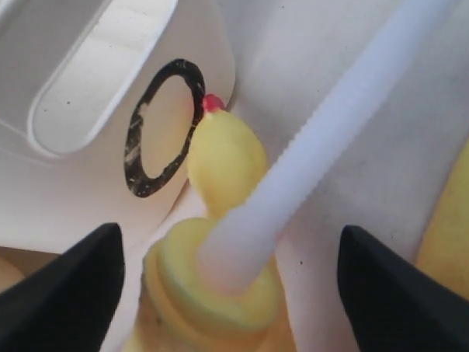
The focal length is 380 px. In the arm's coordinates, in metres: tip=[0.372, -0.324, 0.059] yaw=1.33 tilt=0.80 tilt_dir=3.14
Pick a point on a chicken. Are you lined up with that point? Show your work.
Chicken: pixel (227, 164)
Going straight down, the gripper lands at: (233, 250)
Error right in the image ~ -0.009 m
Error up in the image ~ 0.042 m
Image right, in the arm's axes = (cos(yaw), sin(yaw)) = (cos(1.33), sin(1.33)) = (0.238, 0.971)
Image up, in the arm's axes = (-sin(yaw), cos(yaw)) = (-0.971, 0.238)
Move = error right * image right + error up * image up = -0.009 * (0.238, 0.971) + 0.042 * (-0.971, 0.238) = (-0.043, 0.001) m
Target = tip + move = (0.372, -0.324) + (-0.043, 0.001) = (0.329, -0.323) m
Length of the move = sqrt((-0.043)**2 + 0.001**2) = 0.043 m
Lined up (within 0.02 m)? 0.043 >= 0.02, so no
